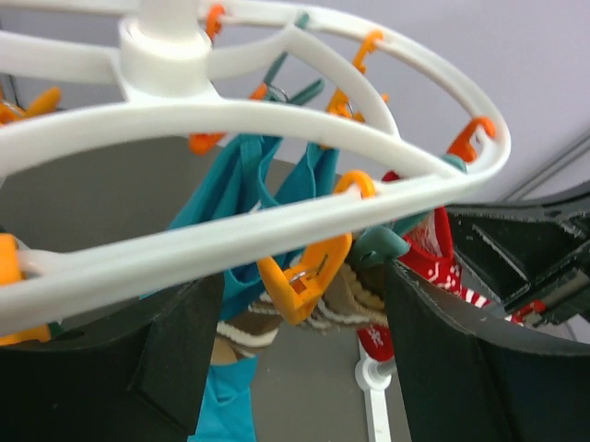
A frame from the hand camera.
the camera and the spot at (140, 352) more than 9 cm apart? Return a boolean. false
Depth reading at the spot at (482, 237)? roughly 24.3 cm
The spot at (171, 346) is how far from the camera? roughly 7.8 cm
